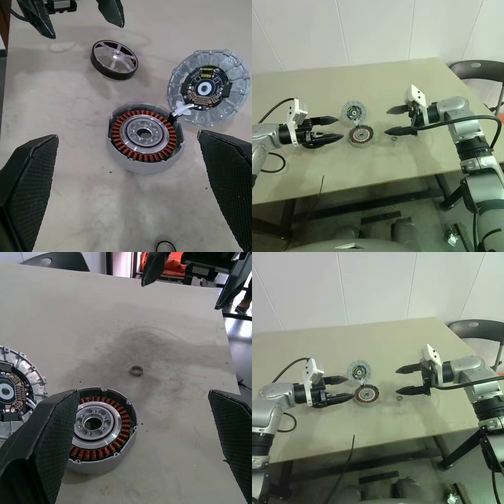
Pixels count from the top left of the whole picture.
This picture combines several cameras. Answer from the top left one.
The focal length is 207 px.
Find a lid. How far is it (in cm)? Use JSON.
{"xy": [208, 86], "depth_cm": 24.1}
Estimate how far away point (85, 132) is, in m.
0.274
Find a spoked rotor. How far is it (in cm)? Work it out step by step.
Location: (114, 58)
Endpoints: (92, 49), (135, 71)
Size in the image = √((135 − 92)² + (71 − 49)²) = 48 px
Physical size ≈ 8.1 cm
Depth = focal length × physical size ÷ size in the image = 207 × 8.1 ÷ 48 = 34.9 cm
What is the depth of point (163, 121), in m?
0.263
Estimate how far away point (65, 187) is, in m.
0.225
